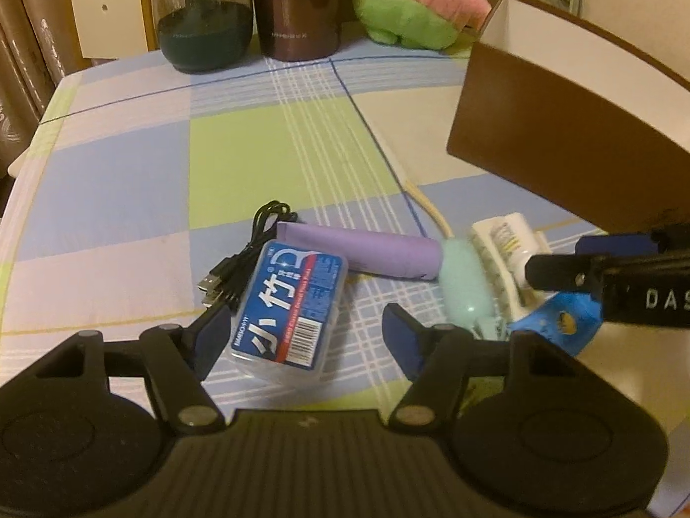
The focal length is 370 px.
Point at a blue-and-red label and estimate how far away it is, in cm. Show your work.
Location: (293, 289)
Opposite edges: (248, 292), (329, 316)
Size in pixels = sqrt((329 - 248)^2 + (316 - 292)^2) = 84 px
Real size ≈ 4.8 cm
Depth = focal length * real size / size in pixels = 370 * 4.8 / 84 = 21.1 cm
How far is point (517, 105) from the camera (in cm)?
25.0
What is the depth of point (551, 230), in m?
0.27
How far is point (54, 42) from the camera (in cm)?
102.7
